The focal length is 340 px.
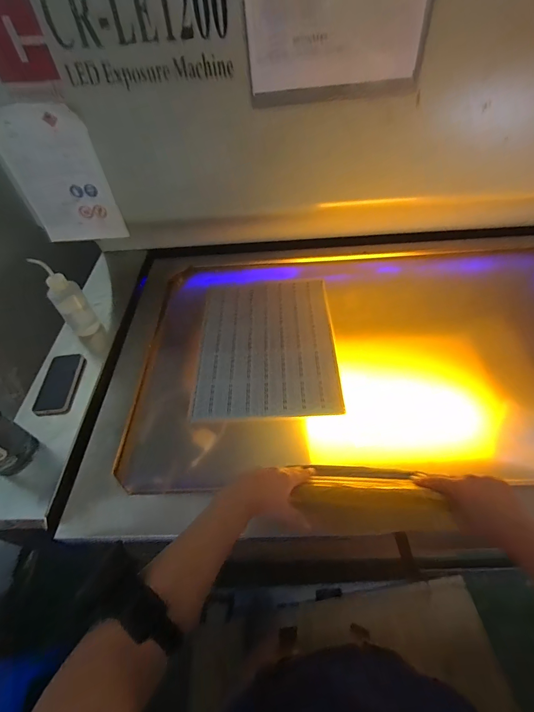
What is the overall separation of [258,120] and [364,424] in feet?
2.81

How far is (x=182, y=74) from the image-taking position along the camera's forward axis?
615mm

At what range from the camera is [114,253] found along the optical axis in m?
1.12

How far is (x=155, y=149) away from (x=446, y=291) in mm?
1066

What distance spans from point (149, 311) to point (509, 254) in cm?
114.4

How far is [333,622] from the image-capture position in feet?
2.00

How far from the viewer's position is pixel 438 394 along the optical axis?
3.283ft

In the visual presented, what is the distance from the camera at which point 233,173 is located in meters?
0.73

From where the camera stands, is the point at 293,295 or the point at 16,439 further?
the point at 293,295

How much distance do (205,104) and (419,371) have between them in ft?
2.86

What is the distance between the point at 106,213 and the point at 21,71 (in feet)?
0.91

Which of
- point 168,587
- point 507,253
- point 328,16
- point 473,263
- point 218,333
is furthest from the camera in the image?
point 473,263

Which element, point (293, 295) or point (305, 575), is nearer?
point (293, 295)

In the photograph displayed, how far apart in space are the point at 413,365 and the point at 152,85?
94.2 cm

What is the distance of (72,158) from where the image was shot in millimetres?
730

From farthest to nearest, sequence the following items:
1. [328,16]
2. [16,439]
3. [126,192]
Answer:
1. [126,192]
2. [16,439]
3. [328,16]

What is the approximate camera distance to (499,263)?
1.14m

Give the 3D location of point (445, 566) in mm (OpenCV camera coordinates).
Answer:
(269, 317, 513)

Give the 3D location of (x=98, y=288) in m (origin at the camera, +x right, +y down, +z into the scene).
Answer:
(-0.526, -0.211, 1.067)

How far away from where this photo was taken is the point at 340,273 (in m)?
1.29

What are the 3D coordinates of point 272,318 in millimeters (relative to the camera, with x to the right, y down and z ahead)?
(15, -105, 957)

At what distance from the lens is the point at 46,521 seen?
61.5 cm

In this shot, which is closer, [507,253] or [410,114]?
[410,114]
